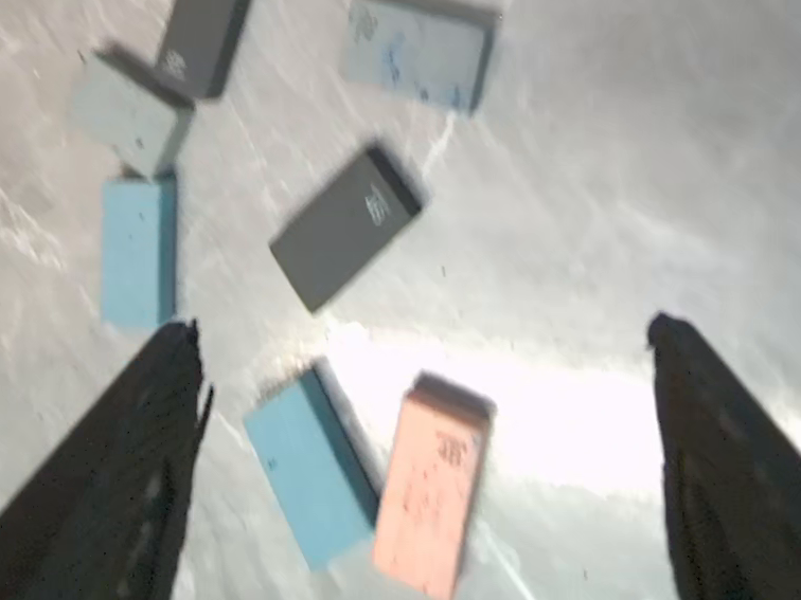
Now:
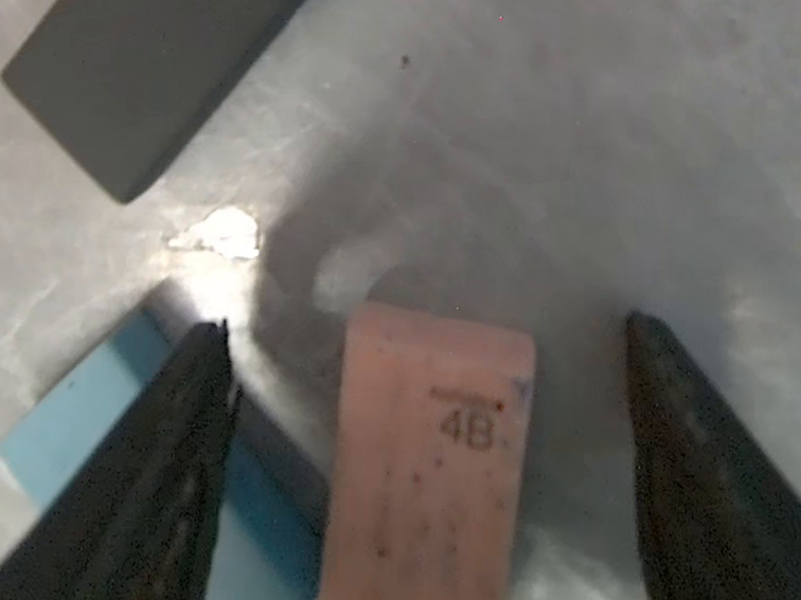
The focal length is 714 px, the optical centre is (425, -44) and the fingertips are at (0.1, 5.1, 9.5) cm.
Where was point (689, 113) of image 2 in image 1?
[569, 322]
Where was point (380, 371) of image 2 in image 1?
[415, 419]
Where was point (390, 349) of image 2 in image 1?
[420, 409]
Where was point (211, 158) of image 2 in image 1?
[351, 299]
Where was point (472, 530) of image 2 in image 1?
[447, 506]
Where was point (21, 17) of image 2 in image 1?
[275, 214]
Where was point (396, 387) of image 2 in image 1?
[421, 428]
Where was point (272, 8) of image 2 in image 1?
[385, 237]
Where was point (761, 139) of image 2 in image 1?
[601, 342]
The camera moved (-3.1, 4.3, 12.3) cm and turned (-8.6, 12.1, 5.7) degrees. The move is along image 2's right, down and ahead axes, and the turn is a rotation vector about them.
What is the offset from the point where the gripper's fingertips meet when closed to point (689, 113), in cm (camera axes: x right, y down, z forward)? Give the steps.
In image 1: (569, 322)
Lens distortion: small
Corrected for the turn = (569, 322) rotated by (8.6, -12.1, -5.7) degrees = (440, 181)
Parallax in x = 440 - 689 = -249 px
Pixels from centre = 440 - 425 = 15 px
Depth = (focal length × move right - pixels from centre × move ahead) / parallax = (714 × (-3.1) - 15 × 12.3) / (-249) = (-2213.4 - 184.5) / (-249) = -2397.9 / (-249) = 9.6 cm
Right of the camera = (x - centre x) × depth / focal length = (689 - 425) × 9.6 / 714 = 3.5 cm
Down from the camera = (y - centre y) × depth / focal length = (113 - (-44)) × 9.6 / 714 = 2.1 cm
From the fingertips = (right, down, depth) - fingertips = (3.5, 2.1, 9.6) - (0.1, 5.1, 9.5) = (3.4, -3.0, 0.1) cm
Between the fingers? no
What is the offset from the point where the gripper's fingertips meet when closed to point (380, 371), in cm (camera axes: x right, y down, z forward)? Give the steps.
In image 1: (415, 419)
Lens distortion: small, but non-square pixels can throw off triangulation
Estimated depth ≈ 9.3 cm
Right of the camera ≈ -0.6 cm
Down from the camera ≈ 5.1 cm
From the fingertips = (right, down, depth) - fingertips = (-0.6, 5.1, 9.3) - (0.1, 5.1, 9.5) = (-0.7, 0.0, -0.2) cm
Between the fingers? yes
